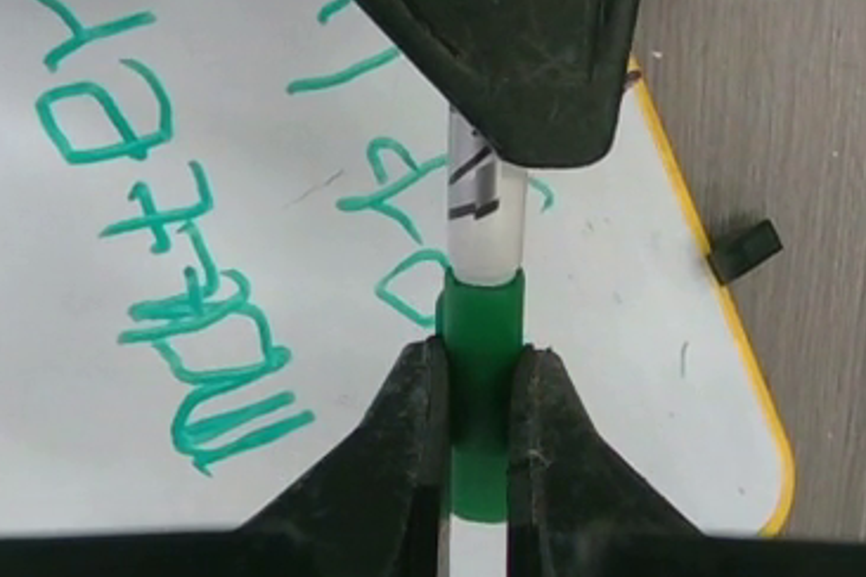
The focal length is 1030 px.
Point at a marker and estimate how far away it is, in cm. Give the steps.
Pixel: (481, 306)
Edges: (438, 314), (521, 317)
Size in the image = sqrt((521 - 438)^2 + (317 - 314)^2) = 83 px
Physical size: about 1.1 cm
Distance = focal length * physical size / size in the image = 1030 * 1.1 / 83 = 13.7 cm
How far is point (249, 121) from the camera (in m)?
0.280
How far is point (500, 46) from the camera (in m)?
0.108
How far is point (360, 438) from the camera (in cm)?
10.4
